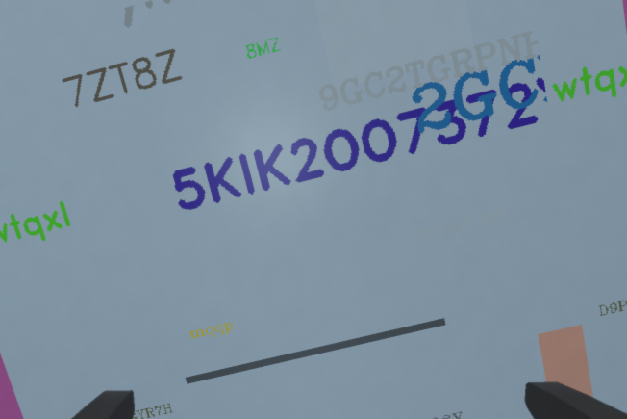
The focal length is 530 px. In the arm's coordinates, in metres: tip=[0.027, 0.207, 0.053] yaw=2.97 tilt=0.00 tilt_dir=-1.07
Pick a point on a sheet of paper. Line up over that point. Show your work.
Sheet of paper: at (293, 203)
Where the gripper would land: (303, 294)
Gap right in the picture ≈ -0.002 m
Gap up in the picture ≈ 0.029 m
Picture right, in the arm's axes = (cos(yaw), sin(yaw)) = (cos(2.97), sin(2.97)) = (-0.985, 0.171)
Picture up, in the arm's axes = (-sin(yaw), cos(yaw)) = (-0.171, -0.985)
Move = gap right × picture right + gap up × picture up = -0.002 × (-0.985, 0.171) + 0.029 × (-0.171, -0.985) = (-0.003, -0.029) m
New position = tip + move = (0.027, 0.207) + (-0.003, -0.029) = (0.024, 0.178) m
Length of the move = √((-0.003)² + (-0.029)²) = 0.029 m
Lined up before moving (within 0.02 m)? 0.029 ≥ 0.02, so no
